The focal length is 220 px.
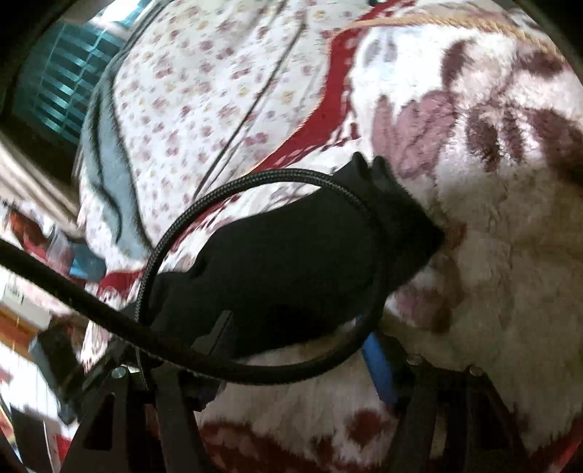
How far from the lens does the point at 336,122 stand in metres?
0.260

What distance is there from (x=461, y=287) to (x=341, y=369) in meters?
0.074

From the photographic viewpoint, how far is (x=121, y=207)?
58.5cm

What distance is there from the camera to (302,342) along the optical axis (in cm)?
13.8

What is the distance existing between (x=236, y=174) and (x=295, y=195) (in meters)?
0.288

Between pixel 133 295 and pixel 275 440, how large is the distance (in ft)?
1.982

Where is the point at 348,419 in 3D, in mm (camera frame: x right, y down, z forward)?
(27, 80, 88)

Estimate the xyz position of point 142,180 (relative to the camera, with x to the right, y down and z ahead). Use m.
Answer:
(-0.451, -0.233, 0.529)

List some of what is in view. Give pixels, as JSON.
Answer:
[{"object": "braided cable", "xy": [254, 378]}]

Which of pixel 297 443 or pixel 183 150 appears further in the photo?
pixel 183 150

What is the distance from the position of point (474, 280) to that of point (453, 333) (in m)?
0.029

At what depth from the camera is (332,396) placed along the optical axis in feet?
0.329

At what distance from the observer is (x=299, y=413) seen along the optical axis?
4.13 inches

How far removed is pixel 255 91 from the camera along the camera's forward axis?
33.4 cm

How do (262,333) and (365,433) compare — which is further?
(262,333)

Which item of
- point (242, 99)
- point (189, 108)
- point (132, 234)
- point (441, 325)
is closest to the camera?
point (441, 325)

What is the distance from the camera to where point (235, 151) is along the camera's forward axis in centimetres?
41.5

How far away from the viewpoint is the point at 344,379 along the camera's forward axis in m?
0.102
